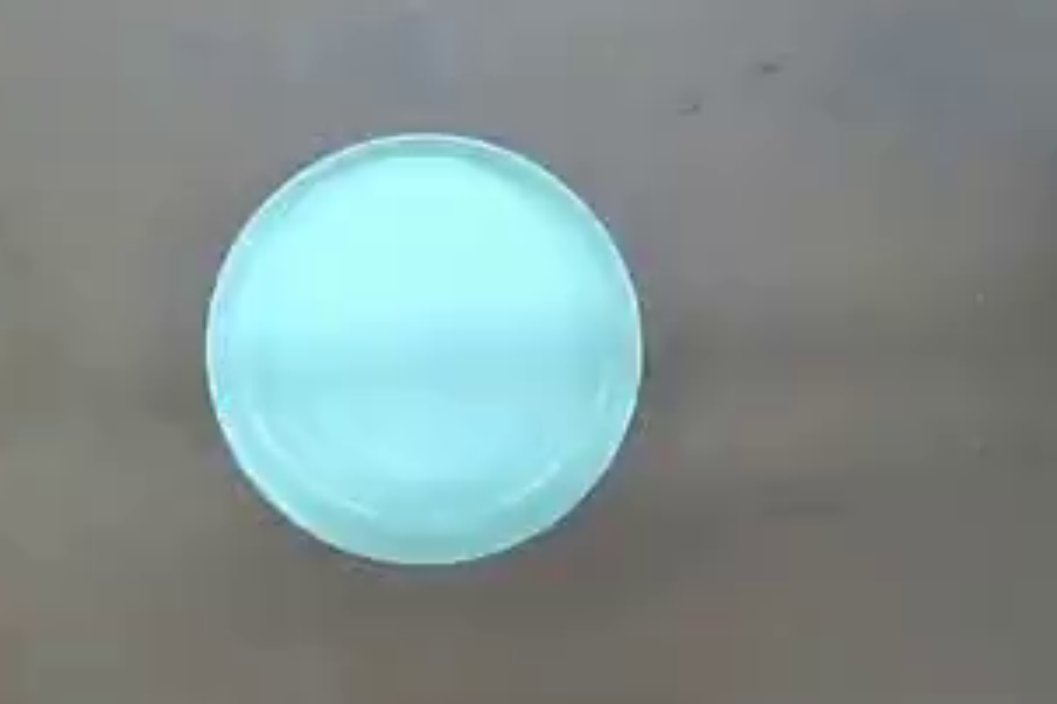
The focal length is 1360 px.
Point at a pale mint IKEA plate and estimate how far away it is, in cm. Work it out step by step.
Pixel: (428, 313)
Endpoints: (208, 348), (642, 348)
Size in the image = 642 - 208 = 434 px
Actual size ≈ 18.4 cm
Depth = focal length · actual size / size in the image = 1360 · 18.4 / 434 = 57.7 cm
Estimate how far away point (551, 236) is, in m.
0.579
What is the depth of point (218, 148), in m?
0.575
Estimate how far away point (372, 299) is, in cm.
58.4
